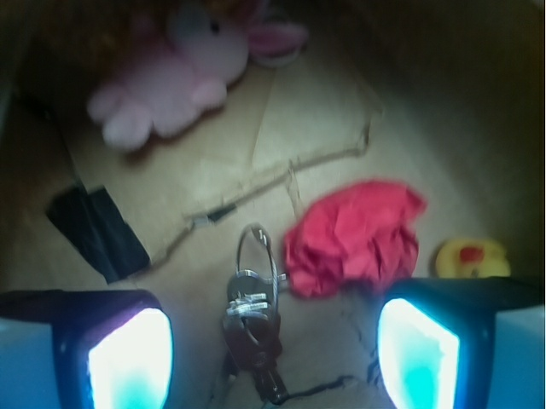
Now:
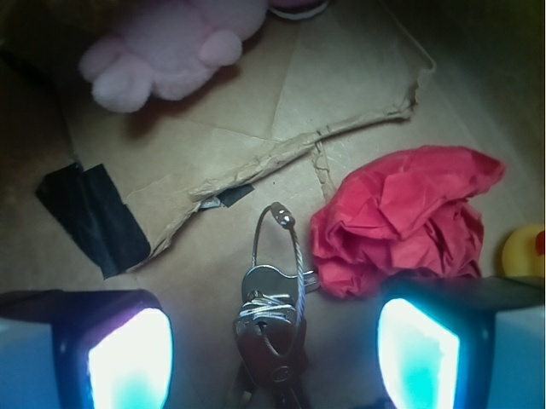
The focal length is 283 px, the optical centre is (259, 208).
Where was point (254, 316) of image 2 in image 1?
[238, 312]
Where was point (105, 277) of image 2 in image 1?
[108, 283]
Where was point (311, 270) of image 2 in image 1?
[284, 273]
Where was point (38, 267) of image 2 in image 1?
[52, 278]
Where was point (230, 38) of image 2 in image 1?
[218, 87]
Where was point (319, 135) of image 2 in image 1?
[291, 164]
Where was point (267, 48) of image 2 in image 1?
[248, 87]
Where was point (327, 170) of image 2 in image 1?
[297, 193]
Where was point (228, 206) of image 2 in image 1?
[215, 223]
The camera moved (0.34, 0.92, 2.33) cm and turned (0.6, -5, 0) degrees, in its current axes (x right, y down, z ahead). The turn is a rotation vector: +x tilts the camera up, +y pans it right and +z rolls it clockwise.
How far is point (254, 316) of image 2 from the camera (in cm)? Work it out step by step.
Same point in image 1: (238, 312)
Lens distortion: small
With the camera's turn undone = (238, 312) rotated by (-0.6, 5, 0) degrees = (263, 315)
Disparity in x = 263 - 254 = 9 px, too small to triangulate
Estimated depth ≈ 10.8 cm
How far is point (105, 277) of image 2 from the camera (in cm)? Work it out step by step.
Same point in image 1: (108, 283)
Lens distortion: small
With the camera's turn undone = (108, 283) rotated by (-0.6, 5, 0) degrees = (138, 283)
Disparity in x = 138 - 105 = 33 px
Pixels from centre = 138 - 259 = -121 px
Depth = (focal length · move right - pixels from centre · move ahead) / disparity = (283 · 0.34 - (-121) · 2.33) / 33 = (96.22 - (-281.93)) / 33 = 378.15 / 33 = 11.5 cm
